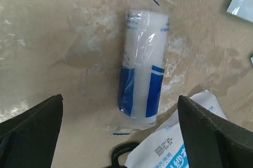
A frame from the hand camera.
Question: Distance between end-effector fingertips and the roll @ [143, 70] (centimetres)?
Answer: 2.7 cm

